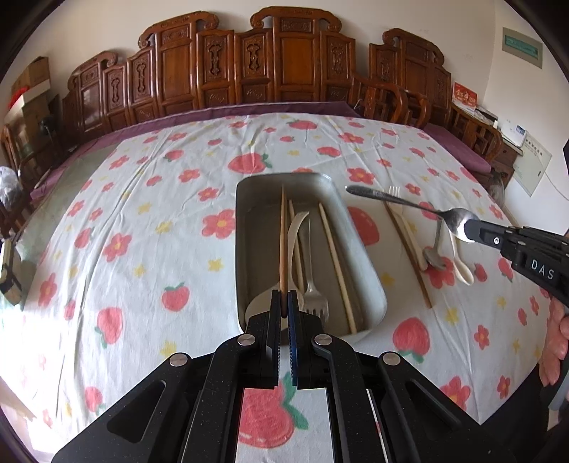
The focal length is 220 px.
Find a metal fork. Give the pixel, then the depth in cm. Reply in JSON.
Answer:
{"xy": [314, 299], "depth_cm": 20.5}

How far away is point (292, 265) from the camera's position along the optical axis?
0.24 meters

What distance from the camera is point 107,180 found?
0.38 m

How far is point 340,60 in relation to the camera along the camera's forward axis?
0.91 m

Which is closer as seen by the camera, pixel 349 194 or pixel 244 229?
pixel 244 229

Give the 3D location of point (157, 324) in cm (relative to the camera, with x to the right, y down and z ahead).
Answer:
(-13.7, 8.8, 19.5)

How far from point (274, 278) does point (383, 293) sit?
11.8 cm

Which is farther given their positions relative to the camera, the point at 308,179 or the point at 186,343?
the point at 308,179

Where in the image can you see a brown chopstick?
(283, 242)

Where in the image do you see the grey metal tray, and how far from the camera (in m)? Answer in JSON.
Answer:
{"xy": [285, 175], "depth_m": 0.277}

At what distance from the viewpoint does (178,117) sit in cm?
94.9

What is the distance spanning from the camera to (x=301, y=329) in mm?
86

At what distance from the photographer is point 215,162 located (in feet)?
1.29

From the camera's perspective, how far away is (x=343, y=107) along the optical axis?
100.2 cm

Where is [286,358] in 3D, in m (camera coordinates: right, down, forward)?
(0.002, 0.107, 0.184)

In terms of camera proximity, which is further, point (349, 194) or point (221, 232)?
point (349, 194)

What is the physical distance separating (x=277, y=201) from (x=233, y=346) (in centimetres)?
25.0

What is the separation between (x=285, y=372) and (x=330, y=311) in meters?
0.08

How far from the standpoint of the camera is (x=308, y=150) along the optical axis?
43.0 centimetres

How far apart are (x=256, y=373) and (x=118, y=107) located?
1634 millimetres
